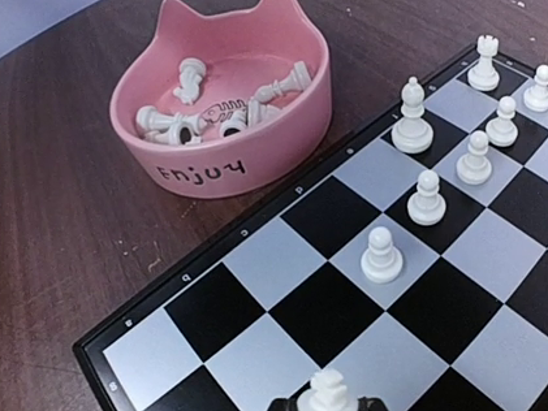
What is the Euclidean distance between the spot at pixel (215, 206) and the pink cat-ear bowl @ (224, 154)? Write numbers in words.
four centimetres

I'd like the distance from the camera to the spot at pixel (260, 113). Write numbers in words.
twenty-three centimetres

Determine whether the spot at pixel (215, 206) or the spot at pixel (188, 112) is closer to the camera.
the spot at pixel (215, 206)

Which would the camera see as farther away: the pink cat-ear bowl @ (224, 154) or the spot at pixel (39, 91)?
the spot at pixel (39, 91)

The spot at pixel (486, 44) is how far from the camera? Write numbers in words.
twenty centimetres

